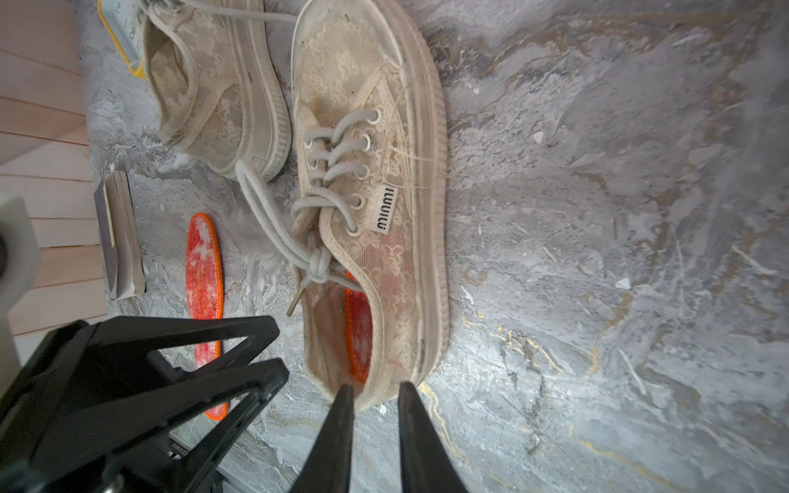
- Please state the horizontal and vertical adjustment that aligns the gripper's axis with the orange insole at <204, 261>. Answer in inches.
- 8.3 in left; 3.0 in down
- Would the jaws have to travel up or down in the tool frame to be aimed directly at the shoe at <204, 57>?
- up
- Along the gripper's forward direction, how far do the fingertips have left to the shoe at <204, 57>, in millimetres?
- around 176 mm
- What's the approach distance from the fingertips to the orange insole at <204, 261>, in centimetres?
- around 22.2 cm
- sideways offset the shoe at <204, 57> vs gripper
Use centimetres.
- 13.1 cm left
